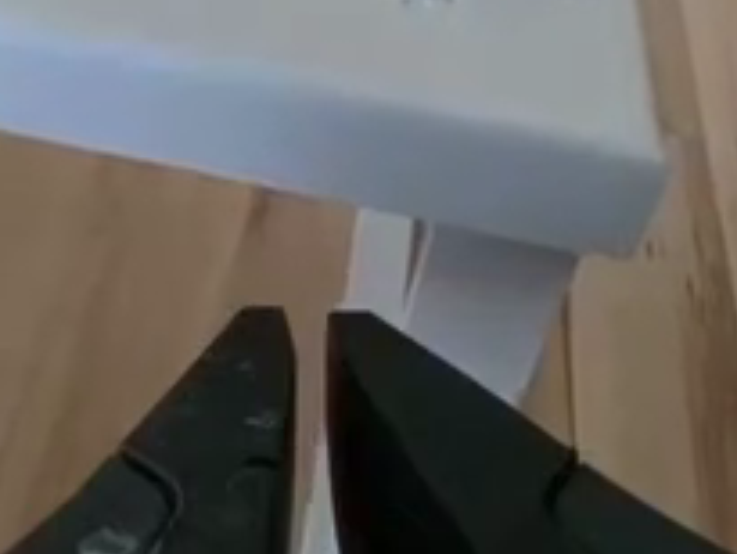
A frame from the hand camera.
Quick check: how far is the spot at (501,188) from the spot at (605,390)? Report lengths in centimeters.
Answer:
Approx. 19.5 centimeters
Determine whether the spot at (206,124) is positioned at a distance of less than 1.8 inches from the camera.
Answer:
No
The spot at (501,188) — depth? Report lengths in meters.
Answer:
Approx. 0.109 meters
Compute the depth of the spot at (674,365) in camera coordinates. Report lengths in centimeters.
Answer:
Approx. 30.6 centimeters
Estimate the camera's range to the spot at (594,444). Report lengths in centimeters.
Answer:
Approx. 28.3 centimeters
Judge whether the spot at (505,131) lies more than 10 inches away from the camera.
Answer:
No
